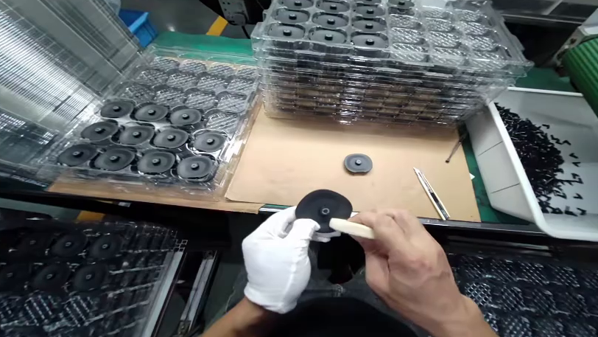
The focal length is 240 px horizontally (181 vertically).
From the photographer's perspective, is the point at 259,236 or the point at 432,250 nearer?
the point at 432,250

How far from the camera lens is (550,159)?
0.507 m

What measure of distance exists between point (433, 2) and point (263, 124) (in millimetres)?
558

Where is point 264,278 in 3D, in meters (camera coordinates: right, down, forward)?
(-0.032, 0.140, 0.238)

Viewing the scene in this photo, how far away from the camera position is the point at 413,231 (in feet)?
0.701

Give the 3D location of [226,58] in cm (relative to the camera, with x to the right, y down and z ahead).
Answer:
(-18.9, -38.6, 63.2)

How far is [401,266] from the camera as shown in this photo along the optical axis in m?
0.192

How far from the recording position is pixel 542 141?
0.529 meters

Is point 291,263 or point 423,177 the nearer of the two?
point 291,263

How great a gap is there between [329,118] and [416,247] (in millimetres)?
452

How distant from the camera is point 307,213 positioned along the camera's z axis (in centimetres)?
26.9

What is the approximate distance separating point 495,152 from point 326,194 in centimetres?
42.2

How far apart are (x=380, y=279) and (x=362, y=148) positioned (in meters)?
0.388

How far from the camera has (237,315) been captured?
238 millimetres

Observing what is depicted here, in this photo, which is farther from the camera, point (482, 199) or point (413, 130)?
point (413, 130)

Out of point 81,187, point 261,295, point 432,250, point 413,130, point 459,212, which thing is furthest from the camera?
point 413,130

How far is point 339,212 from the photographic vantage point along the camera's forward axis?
0.888 feet

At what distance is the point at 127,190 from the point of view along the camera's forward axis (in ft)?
1.669

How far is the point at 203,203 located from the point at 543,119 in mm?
884

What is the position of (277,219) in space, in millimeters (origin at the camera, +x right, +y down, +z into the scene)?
(-22, 73, 266)

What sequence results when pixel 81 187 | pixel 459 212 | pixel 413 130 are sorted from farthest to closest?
pixel 413 130
pixel 81 187
pixel 459 212

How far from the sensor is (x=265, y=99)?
21.47 inches

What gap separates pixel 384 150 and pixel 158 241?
2.069 feet
